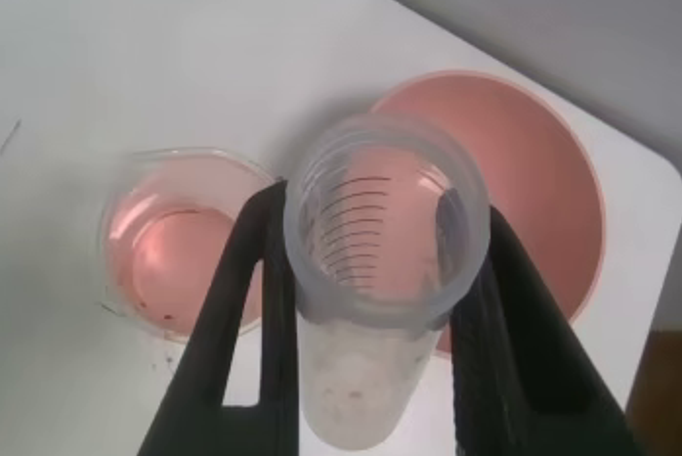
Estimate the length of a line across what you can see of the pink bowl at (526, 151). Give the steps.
Actual size ~ 13.3 cm
Edge pixels: (429, 75), (601, 257)
Size in the image = sqrt((601 - 429)**2 + (257 - 75)**2) = 250 px
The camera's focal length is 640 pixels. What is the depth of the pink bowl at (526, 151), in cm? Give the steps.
Depth = focal length * actual size / size in the image = 640 * 13.3 / 250 = 34.0 cm
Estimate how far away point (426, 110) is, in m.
0.344
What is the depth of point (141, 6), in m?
0.367
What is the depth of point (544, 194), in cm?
36.4
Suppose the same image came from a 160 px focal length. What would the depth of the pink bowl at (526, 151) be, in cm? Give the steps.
Depth = focal length * actual size / size in the image = 160 * 13.3 / 250 = 8.5 cm
